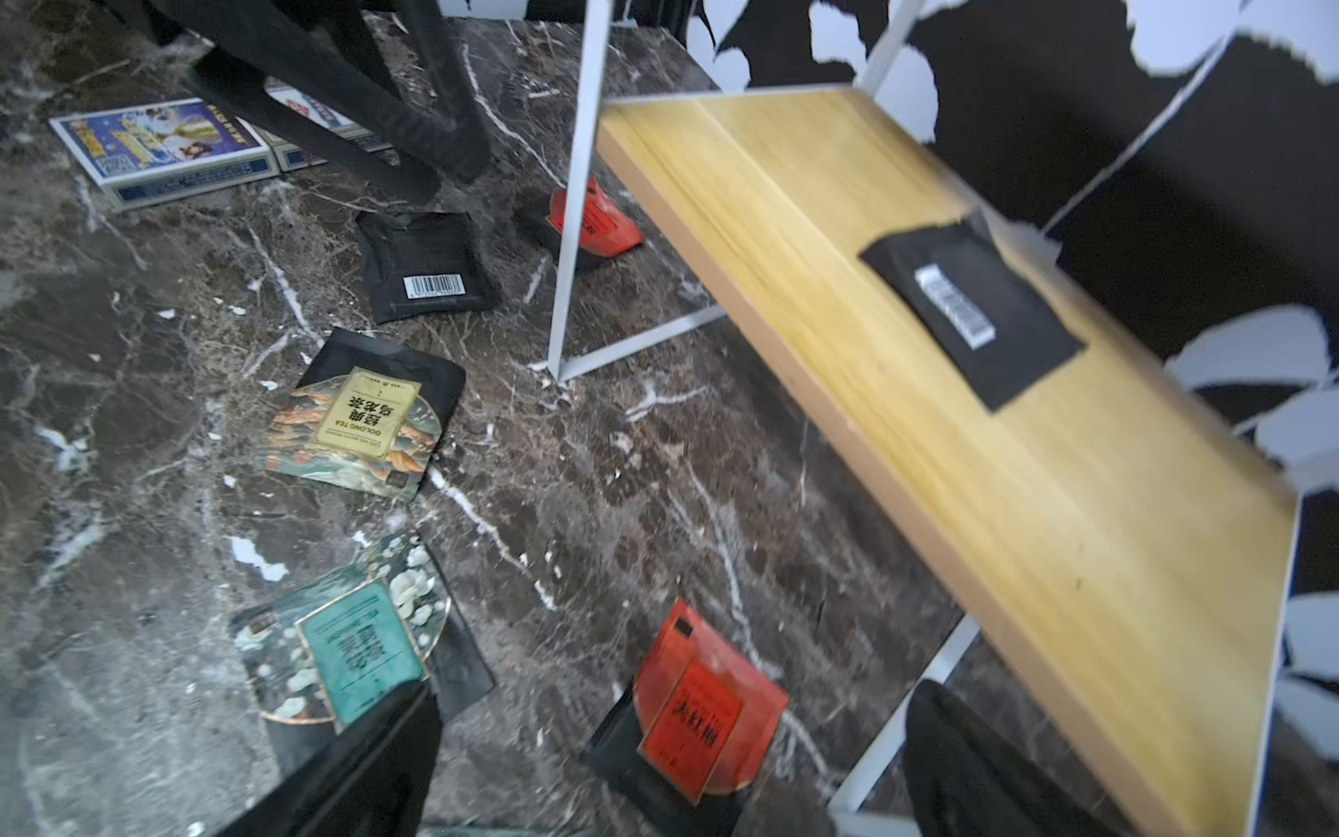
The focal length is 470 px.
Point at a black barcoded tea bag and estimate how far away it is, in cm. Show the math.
Position in the image: (997, 329)
Edge pixels: (915, 229), (1035, 381)
Size in the image = √((1035 − 915)² + (381 − 229)²) = 194 px
True size ≈ 7.6 cm
Depth = focal length × true size / size in the image = 470 × 7.6 / 194 = 18.4 cm
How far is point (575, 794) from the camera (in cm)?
21.4
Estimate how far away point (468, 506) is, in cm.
26.1
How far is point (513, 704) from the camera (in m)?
0.224
